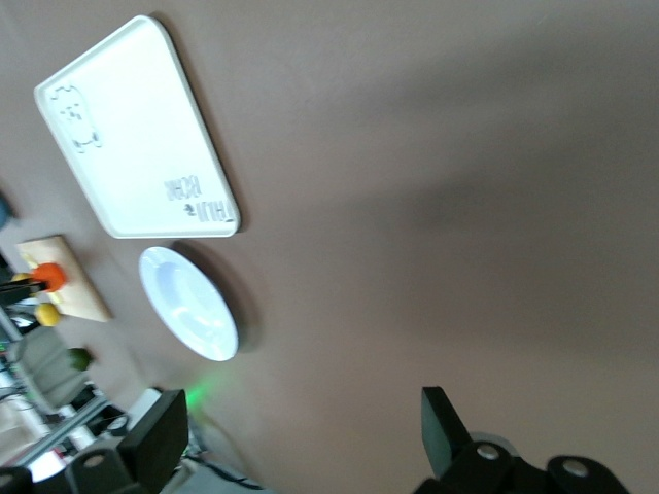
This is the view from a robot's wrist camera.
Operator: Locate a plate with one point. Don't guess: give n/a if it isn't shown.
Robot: x=188, y=303
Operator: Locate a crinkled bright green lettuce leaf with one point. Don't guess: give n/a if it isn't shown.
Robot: n/a
